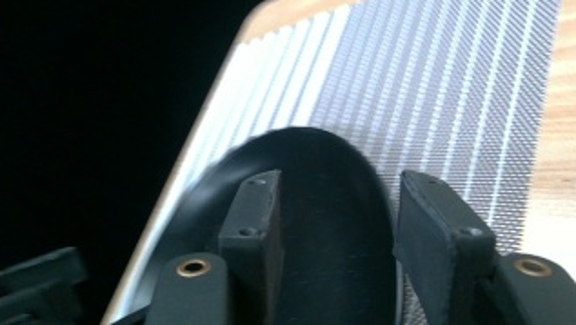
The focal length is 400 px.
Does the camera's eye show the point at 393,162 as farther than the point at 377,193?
Yes

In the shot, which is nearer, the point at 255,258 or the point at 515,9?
the point at 255,258

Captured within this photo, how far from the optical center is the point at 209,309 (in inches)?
2.36

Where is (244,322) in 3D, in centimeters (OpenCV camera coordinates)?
(-0.8, 3.1, 7.6)

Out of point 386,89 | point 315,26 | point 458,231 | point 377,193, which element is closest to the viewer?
point 458,231

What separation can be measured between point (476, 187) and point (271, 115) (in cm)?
18.4

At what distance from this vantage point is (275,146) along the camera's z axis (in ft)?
0.842

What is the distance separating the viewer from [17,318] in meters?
0.188

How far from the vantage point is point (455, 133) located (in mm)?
194

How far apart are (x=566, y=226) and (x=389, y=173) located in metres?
0.087

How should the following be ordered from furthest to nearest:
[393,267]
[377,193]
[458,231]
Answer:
[377,193]
[393,267]
[458,231]

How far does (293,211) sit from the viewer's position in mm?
238

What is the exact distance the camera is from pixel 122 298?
0.345 metres

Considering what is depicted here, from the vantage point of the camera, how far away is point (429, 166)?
0.195 meters

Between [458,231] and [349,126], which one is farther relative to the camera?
[349,126]

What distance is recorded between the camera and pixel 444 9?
0.798ft

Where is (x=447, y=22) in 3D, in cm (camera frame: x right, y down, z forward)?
(9.6, -8.4, 23.5)

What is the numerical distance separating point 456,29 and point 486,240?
0.193m

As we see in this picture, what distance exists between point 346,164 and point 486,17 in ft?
0.376

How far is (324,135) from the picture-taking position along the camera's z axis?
0.727ft

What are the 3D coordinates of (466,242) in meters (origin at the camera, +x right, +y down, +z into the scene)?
(0.032, 0.014, 0.069)

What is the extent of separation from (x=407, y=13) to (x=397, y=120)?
0.088m

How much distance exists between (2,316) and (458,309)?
0.671 feet
